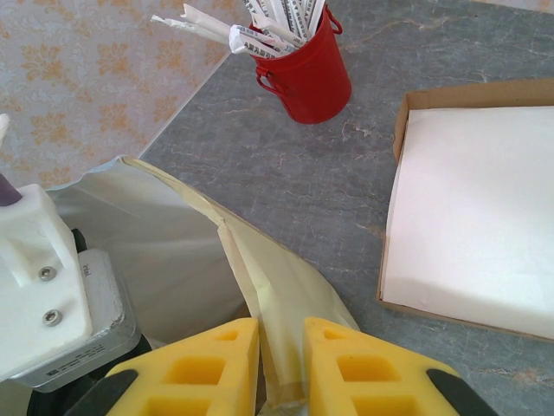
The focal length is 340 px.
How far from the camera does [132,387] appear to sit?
58 millimetres

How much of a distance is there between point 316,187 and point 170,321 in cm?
21.2

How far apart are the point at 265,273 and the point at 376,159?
0.309 meters

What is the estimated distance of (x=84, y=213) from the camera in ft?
0.651

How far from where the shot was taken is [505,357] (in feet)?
0.882

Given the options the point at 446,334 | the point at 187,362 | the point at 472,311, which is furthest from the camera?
the point at 446,334

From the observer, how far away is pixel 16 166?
0.503m

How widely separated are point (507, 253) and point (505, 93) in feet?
0.489

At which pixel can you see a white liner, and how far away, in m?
(485, 216), 0.287 m

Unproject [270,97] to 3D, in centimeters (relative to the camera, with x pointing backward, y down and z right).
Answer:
(-48.6, -15.5, -1.4)

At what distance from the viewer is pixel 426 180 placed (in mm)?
318

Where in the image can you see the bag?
(277,286)

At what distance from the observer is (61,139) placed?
527mm

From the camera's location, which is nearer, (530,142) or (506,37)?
(530,142)

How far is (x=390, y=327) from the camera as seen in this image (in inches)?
12.20

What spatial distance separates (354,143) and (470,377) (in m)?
0.258

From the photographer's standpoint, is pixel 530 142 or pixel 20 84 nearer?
pixel 530 142

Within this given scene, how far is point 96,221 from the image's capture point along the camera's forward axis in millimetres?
205

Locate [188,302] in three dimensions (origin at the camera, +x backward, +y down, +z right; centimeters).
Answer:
(-29.2, 8.4, -8.0)
